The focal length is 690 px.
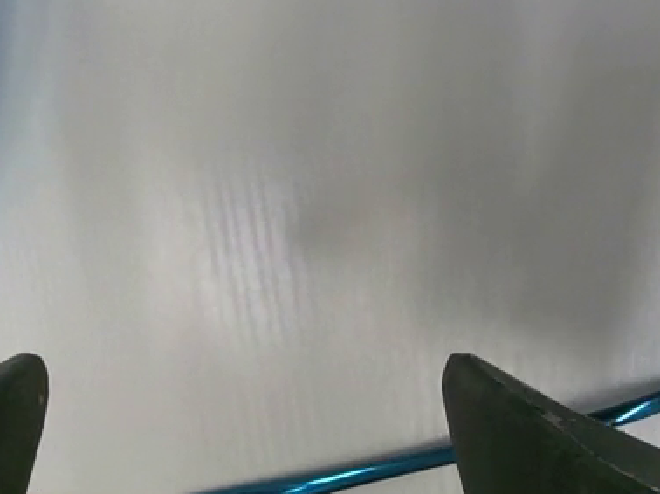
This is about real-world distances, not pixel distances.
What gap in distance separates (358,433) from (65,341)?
4.02 inches

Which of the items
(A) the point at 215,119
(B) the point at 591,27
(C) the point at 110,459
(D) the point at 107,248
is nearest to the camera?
(B) the point at 591,27

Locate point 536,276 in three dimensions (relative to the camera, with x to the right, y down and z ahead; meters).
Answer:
(0.047, 0.007, 0.161)

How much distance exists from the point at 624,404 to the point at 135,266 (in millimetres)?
134

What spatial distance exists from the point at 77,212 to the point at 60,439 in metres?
0.086

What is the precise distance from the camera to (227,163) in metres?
0.181

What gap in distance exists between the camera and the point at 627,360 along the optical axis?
15.9 cm

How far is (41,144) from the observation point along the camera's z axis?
0.661ft

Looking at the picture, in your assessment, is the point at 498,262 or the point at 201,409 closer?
the point at 498,262

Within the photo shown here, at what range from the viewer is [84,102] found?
19.2 centimetres

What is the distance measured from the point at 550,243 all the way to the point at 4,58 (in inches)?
6.39

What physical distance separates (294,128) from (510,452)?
0.308 feet

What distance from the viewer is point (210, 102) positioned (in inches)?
7.03

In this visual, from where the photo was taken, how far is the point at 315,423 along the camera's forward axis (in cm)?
19.2

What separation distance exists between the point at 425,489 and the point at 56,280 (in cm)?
12.9

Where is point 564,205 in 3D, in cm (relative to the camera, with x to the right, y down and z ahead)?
(5.1, -0.9, 15.5)

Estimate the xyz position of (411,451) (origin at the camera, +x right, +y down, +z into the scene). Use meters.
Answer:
(0.021, 0.055, 0.184)

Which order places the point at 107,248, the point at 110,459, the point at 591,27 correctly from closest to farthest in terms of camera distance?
1. the point at 591,27
2. the point at 107,248
3. the point at 110,459

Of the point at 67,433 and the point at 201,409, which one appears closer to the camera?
the point at 201,409

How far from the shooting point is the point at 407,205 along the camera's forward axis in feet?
0.549

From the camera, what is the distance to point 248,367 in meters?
0.195

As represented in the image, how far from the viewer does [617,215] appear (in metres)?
0.152
